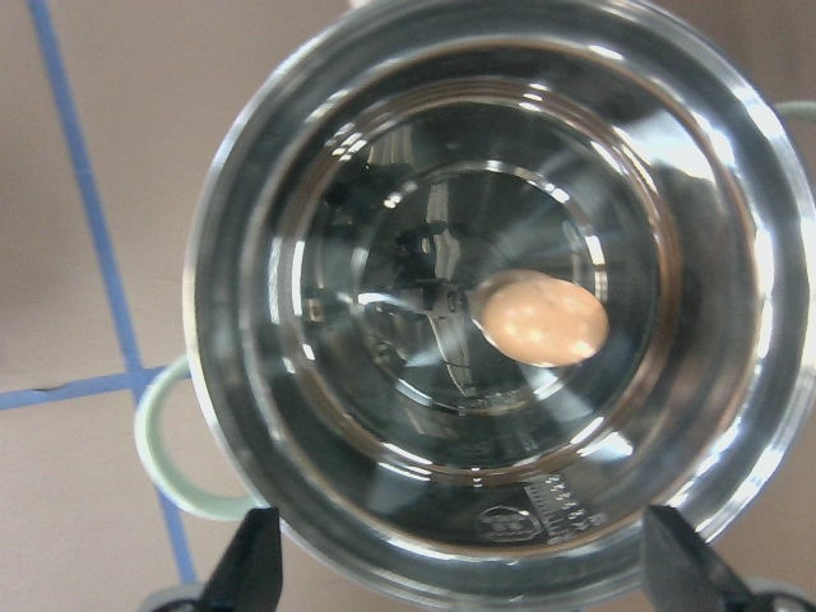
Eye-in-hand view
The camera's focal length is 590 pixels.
Left of the end effector or right of it, where's the tan egg? -> right
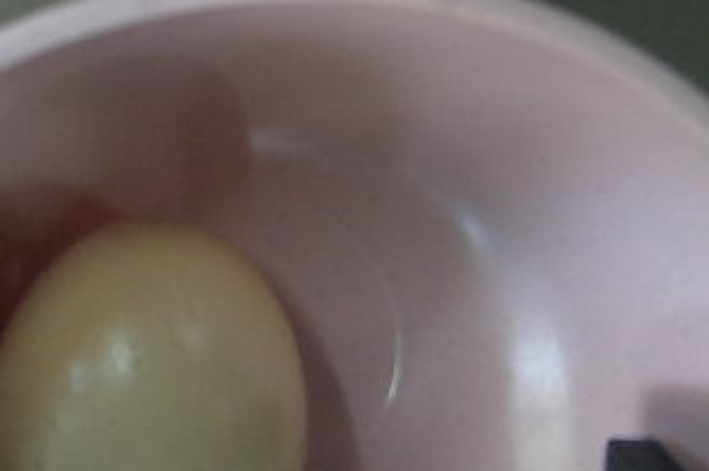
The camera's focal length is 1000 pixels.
Left of the end effector or right of it, where's the egg? -> left
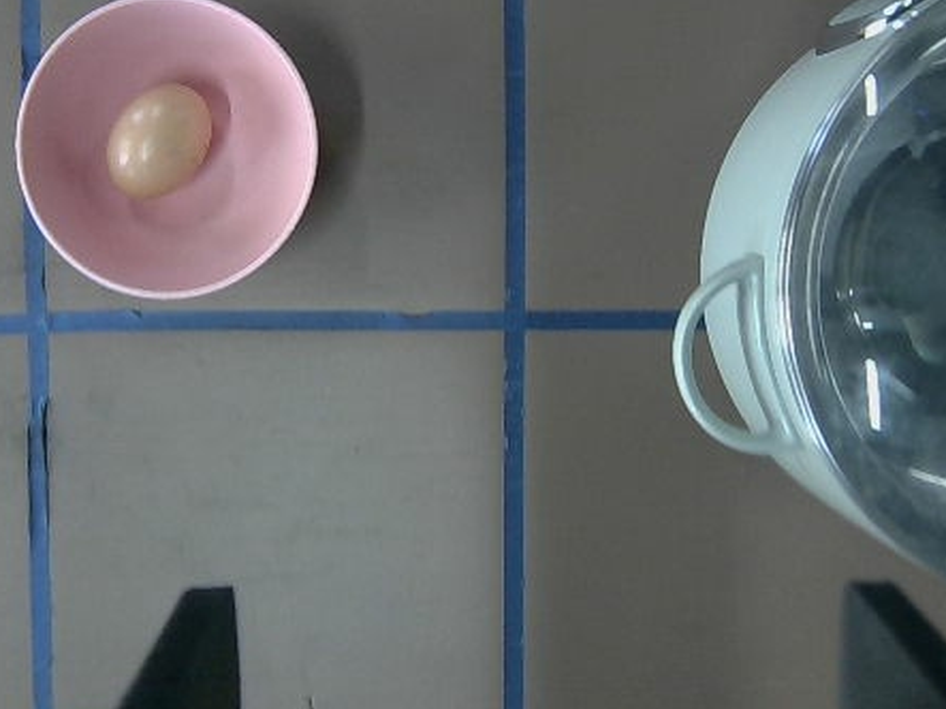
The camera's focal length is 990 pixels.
Left of the end effector or right of it, where's the egg? -> left
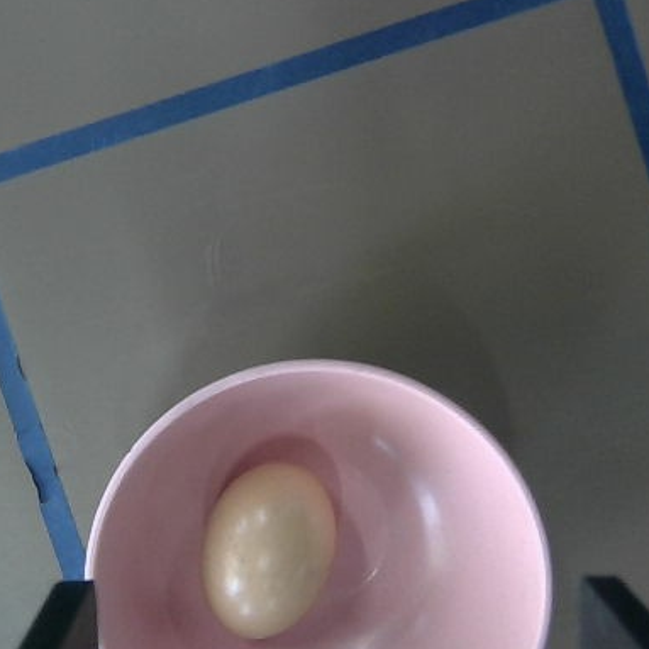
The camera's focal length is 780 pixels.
Left of the end effector or right of it, where's the egg? -> left
